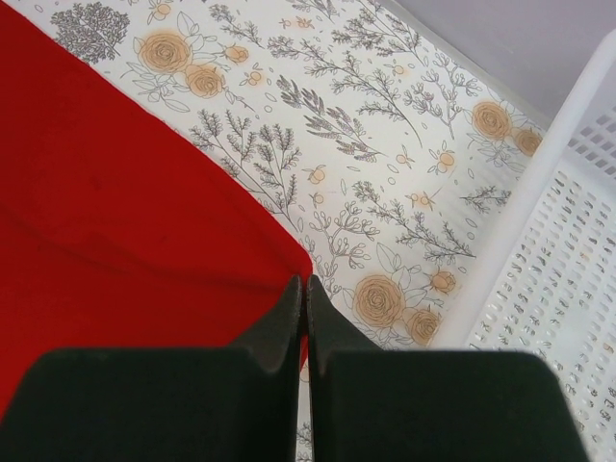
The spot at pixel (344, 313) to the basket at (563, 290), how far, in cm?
18.6 centimeters
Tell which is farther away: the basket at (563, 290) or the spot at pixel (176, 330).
The basket at (563, 290)
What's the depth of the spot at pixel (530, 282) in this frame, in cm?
30.3 centimeters
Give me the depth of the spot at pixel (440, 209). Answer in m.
0.311 meters
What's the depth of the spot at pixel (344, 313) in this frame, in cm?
27.5 centimeters
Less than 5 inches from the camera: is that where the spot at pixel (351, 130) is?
No
